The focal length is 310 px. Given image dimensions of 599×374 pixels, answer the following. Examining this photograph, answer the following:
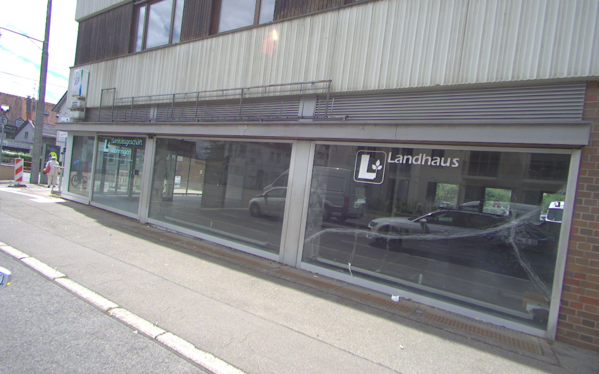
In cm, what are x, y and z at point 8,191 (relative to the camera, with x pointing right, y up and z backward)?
(-1171, 16, -1233)

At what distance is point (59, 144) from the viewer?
42051 millimetres

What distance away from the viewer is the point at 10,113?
60644mm

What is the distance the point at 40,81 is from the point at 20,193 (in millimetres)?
11501

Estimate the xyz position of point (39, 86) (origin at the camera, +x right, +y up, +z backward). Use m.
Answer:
(-16.35, 6.54, -19.26)

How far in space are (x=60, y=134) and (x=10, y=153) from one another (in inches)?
352

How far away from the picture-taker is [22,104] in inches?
2505

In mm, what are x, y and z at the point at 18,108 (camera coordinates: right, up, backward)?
(-57326, 16913, -62464)

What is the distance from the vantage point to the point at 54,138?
42.5 metres

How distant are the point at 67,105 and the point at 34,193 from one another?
38.0 metres

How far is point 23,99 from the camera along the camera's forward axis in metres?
64.4

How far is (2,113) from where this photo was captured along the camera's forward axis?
196 ft

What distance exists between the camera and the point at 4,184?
16.4 meters

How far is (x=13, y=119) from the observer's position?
6037 cm

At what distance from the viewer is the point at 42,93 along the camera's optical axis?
19316 millimetres
